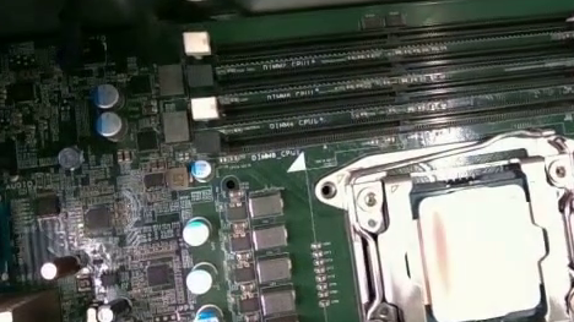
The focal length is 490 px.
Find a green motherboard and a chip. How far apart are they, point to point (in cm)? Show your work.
Green motherboard: pixel (308, 93), depth ≈ 16.6 cm
Chip: pixel (174, 121), depth ≈ 15.5 cm
Offset across the image ≈ 4.3 cm
Depth offset = 16.6 − 15.5 = 1.1 cm
Distance = √(offset across the image² + depth offset²) = √(4.3² + 1.1²) = 4.4 cm
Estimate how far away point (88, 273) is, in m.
0.154
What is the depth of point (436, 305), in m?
0.160
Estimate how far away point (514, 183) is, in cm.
16.8
